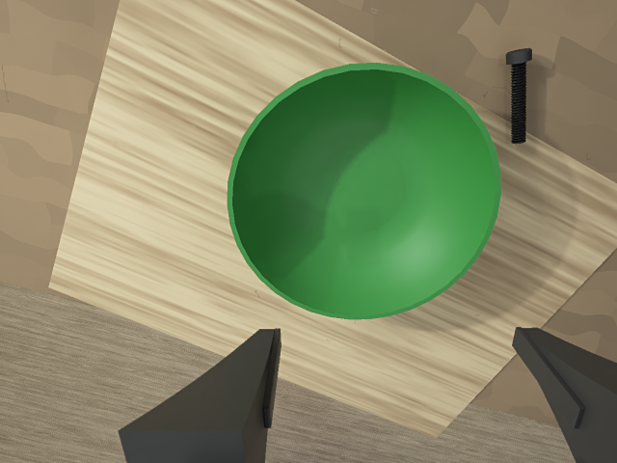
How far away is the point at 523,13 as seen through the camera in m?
0.207

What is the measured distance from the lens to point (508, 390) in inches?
12.59

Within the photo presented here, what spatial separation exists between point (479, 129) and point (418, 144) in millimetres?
40

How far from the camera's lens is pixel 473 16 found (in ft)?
0.685

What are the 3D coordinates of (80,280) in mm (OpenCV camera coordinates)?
(-167, 36, 285)

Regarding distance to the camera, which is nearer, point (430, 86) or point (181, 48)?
point (430, 86)

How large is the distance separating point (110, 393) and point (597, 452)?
190.0 centimetres

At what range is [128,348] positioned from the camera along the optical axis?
1.528 metres

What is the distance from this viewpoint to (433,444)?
170.9 centimetres

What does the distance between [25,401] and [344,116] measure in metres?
2.060

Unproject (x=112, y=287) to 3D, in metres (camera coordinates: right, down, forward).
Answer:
(-0.145, 0.042, 0.287)

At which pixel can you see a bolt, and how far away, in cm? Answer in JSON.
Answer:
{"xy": [519, 93], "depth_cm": 21.4}

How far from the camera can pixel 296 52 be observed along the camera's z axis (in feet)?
0.713

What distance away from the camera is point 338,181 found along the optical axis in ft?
0.800

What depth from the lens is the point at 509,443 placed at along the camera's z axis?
1693 millimetres

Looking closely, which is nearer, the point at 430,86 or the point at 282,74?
the point at 430,86

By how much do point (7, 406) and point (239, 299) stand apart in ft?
6.575

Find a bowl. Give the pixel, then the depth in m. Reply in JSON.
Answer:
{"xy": [363, 191], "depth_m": 0.246}

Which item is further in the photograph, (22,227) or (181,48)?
(22,227)
